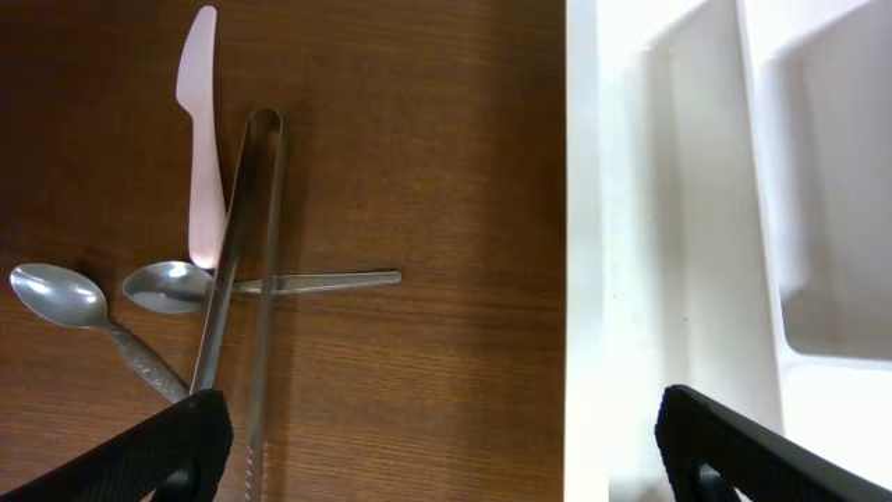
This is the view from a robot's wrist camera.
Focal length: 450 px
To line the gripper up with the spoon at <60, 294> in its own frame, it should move 19.5 cm left and 4.7 cm down.
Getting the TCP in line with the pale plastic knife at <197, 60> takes 15.6 cm left and 5.6 cm up.
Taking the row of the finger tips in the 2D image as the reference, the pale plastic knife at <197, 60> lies above it.
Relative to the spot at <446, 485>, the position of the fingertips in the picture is higher.
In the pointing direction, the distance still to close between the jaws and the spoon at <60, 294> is 12.2 cm.
